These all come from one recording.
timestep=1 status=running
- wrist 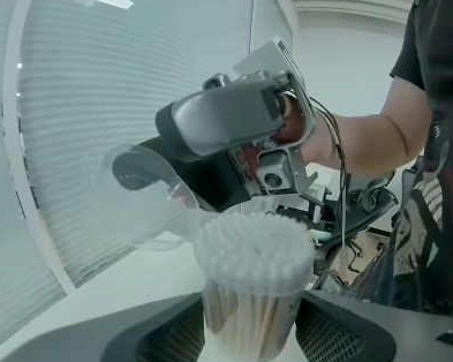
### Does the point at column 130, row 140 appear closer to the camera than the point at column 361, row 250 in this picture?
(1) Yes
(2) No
1

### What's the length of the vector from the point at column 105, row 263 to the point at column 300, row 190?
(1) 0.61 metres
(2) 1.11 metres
1

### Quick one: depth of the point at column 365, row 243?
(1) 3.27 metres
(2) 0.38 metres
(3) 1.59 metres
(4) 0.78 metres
3

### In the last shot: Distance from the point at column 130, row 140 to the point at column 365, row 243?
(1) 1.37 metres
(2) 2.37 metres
2

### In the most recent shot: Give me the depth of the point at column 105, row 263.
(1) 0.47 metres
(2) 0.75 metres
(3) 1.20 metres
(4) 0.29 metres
1

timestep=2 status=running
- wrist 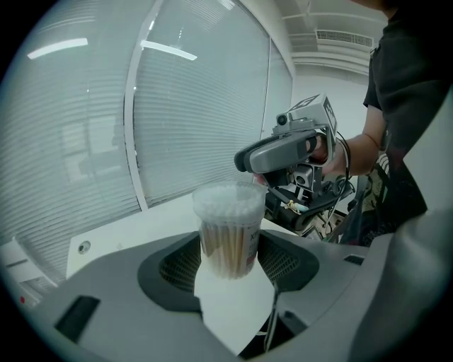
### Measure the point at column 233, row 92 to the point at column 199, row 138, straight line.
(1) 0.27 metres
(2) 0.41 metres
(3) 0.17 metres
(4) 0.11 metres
2

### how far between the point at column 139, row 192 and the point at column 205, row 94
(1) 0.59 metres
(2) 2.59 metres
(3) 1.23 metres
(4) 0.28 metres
1

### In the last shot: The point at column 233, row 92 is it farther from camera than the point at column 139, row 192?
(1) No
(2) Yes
2

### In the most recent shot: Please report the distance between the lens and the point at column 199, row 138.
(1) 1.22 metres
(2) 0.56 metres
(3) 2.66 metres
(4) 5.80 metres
2

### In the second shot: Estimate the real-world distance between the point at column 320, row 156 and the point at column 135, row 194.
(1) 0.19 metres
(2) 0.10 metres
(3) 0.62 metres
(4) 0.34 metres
3

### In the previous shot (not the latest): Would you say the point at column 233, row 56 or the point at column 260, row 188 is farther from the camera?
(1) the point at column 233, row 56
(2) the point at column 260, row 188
1

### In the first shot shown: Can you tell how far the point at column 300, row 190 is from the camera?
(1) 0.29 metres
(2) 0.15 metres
2

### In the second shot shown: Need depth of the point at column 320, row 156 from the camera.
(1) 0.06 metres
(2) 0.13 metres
2

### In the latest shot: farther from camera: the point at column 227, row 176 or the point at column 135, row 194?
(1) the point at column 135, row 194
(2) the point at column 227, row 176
2

